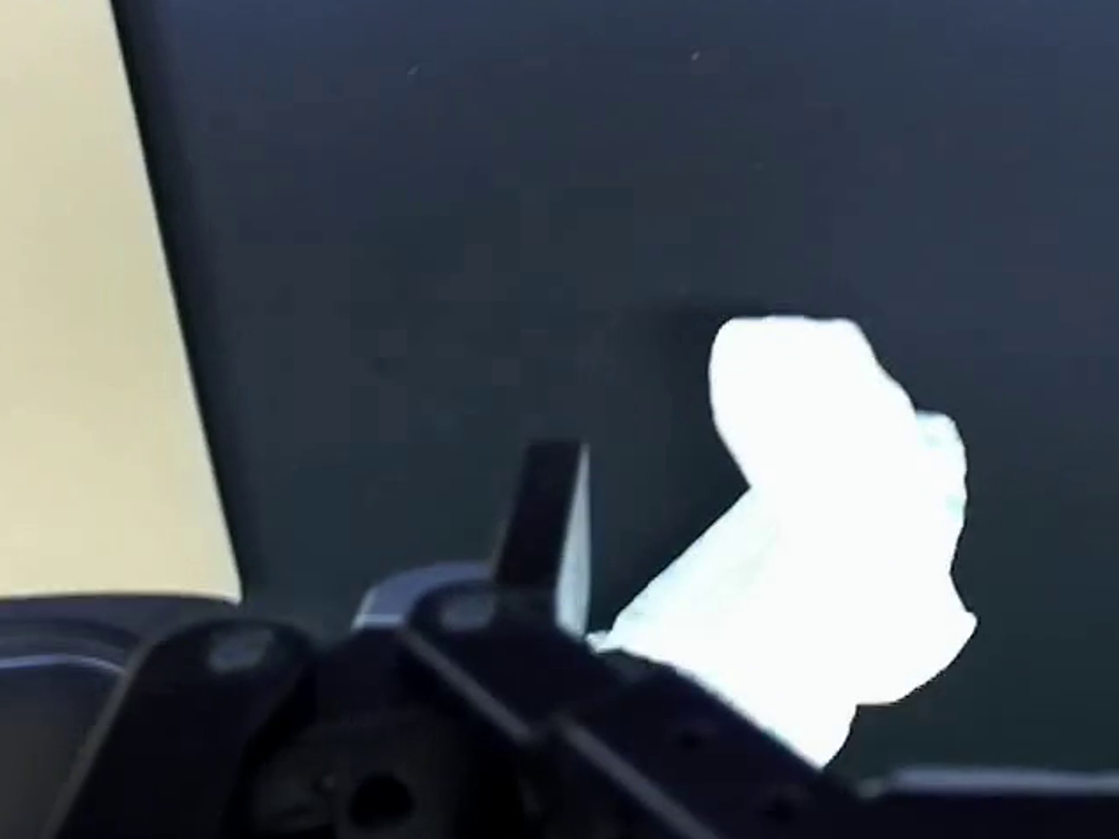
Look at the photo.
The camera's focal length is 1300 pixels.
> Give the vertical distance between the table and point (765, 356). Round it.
8 cm.
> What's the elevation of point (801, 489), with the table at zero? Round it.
12 cm.
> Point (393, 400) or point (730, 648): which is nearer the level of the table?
Point (393, 400).
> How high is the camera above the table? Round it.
54 cm.
